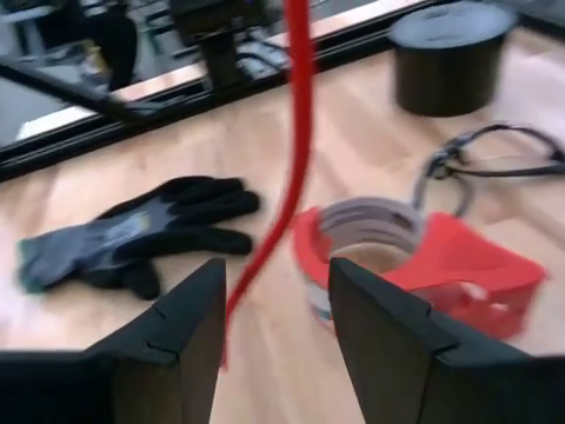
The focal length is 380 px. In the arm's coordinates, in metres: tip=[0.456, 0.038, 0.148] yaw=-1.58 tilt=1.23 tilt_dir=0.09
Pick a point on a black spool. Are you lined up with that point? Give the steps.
Black spool: pixel (447, 37)
Where the gripper would land, going straight down: below the picture
Error right in the picture ≈ 0.167 m
Error up in the picture ≈ 0.304 m
Picture right, in the arm's axes = (cos(yaw), sin(yaw)) = (cos(-1.58), sin(-1.58)) = (-0.009, -1.000)
Picture up, in the arm's axes = (-sin(yaw), cos(yaw)) = (1.000, -0.009)
Move = error right × picture right + error up × picture up = 0.167 × (-0.009, -1.000) + 0.304 × (1.000, -0.009) = (0.302, -0.170) m
Target = tip + move = (0.456, 0.038) + (0.302, -0.170) = (0.758, -0.132) m
Distance to move = √(0.302² + (-0.170)²) = 0.347 m
Lined up (within 0.02 m)? 0.347 ≥ 0.02, so no
